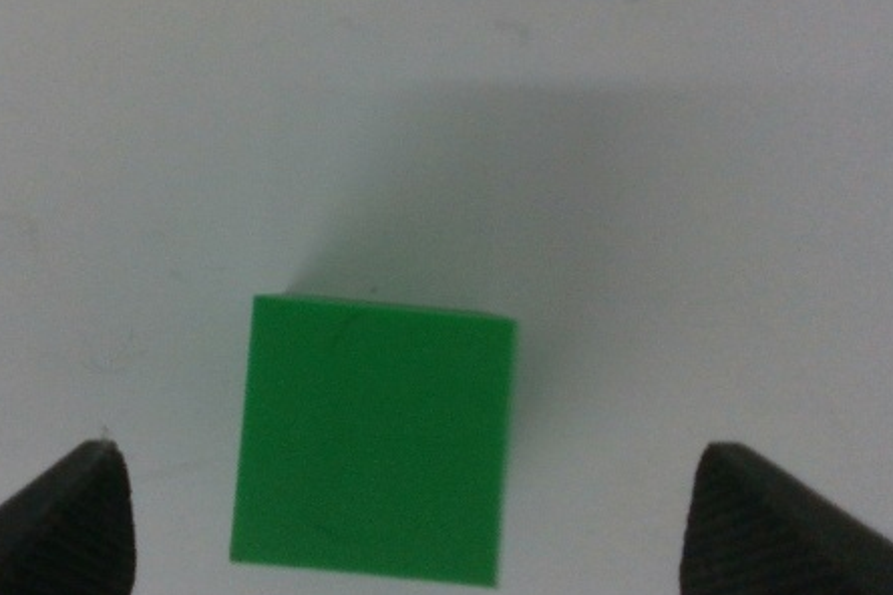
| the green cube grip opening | 5 centimeters |
